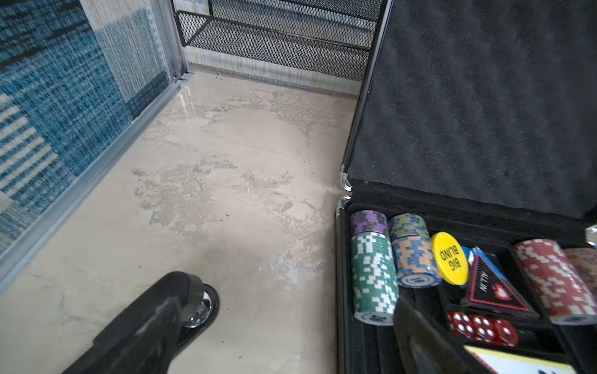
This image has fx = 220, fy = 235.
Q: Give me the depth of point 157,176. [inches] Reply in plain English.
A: The distance between the lens and point 157,176 is 11 inches.
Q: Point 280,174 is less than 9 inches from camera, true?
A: no
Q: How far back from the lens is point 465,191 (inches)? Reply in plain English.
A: The scene depth at point 465,191 is 11 inches.
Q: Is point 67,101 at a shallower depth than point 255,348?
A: no
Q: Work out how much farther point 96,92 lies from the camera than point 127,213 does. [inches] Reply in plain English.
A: Taking point 127,213 as the reference, point 96,92 is farther away by 3 inches.
